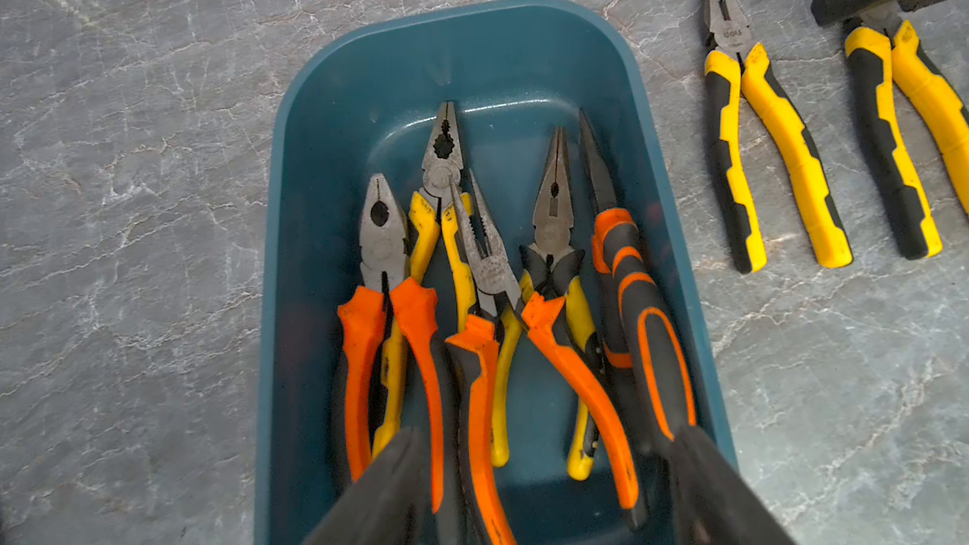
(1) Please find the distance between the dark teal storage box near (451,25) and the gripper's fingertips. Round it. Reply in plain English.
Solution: The dark teal storage box near (451,25) sits 7 inches from the gripper's fingertips.
